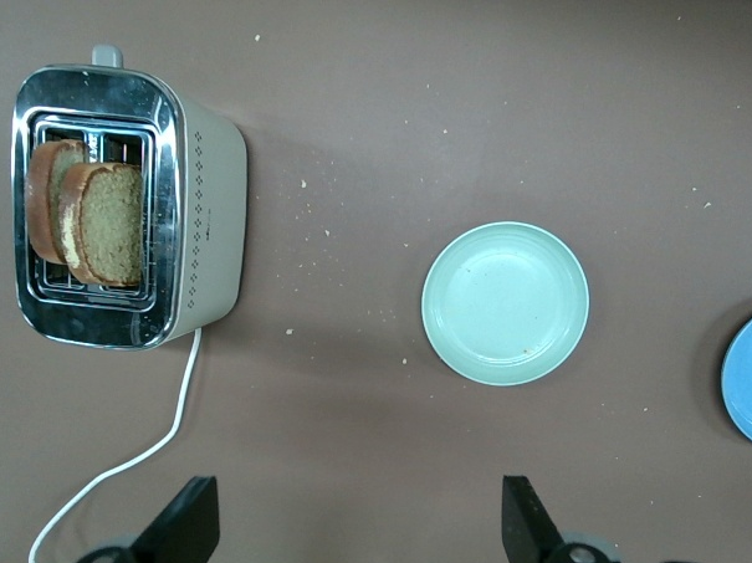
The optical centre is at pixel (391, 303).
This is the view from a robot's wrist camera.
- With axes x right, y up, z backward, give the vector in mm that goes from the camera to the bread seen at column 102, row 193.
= (-239, 91, -395)
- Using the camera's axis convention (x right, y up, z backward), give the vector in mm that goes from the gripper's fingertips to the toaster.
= (-213, 220, -242)
